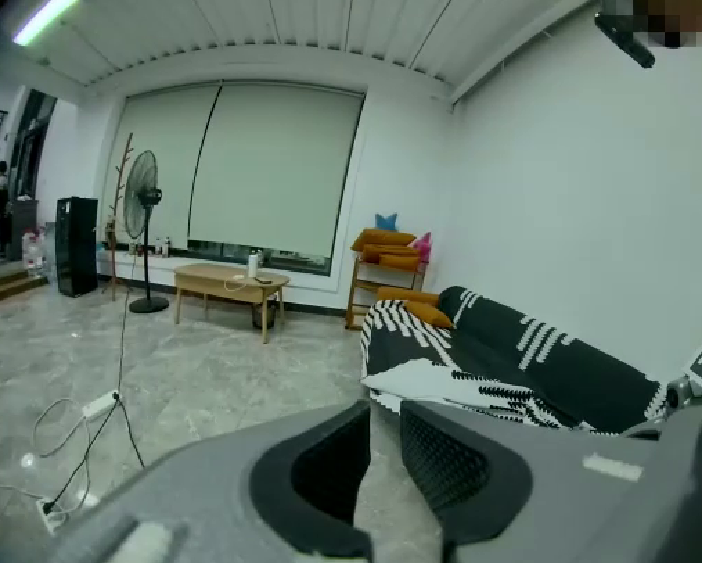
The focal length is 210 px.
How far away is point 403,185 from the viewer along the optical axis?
77.58 inches

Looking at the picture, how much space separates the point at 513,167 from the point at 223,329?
245.7cm

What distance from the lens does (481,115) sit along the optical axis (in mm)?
1471

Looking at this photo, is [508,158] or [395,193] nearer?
[508,158]

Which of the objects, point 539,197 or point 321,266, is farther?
point 321,266

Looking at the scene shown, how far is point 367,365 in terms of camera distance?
1.226m

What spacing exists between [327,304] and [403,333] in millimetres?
1207

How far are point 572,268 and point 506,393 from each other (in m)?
0.680

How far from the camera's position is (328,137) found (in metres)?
1.955

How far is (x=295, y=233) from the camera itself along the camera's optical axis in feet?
7.039

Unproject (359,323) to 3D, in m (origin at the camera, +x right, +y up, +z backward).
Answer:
(0.074, -0.398, -1.945)

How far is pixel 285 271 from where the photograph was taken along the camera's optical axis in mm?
2211

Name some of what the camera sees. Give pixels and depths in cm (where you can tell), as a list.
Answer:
- blanket (489, 365): 83.2 cm
- coffee table (229, 282): 135.2 cm
- fan (146, 179)

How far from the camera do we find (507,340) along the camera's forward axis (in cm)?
89.2

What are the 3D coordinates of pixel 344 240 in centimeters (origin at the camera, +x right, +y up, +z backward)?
(-7.2, 40.7, -208.5)

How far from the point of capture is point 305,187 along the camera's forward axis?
6.734ft

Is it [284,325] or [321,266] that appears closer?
[284,325]

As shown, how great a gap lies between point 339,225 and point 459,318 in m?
1.393
